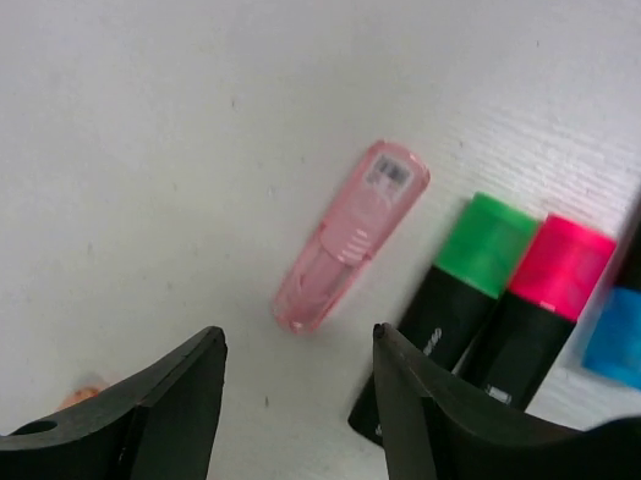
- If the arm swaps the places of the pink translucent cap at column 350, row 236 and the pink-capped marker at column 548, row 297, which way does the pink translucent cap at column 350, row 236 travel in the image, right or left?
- right
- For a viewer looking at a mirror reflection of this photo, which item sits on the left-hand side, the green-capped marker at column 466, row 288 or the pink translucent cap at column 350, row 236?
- the green-capped marker
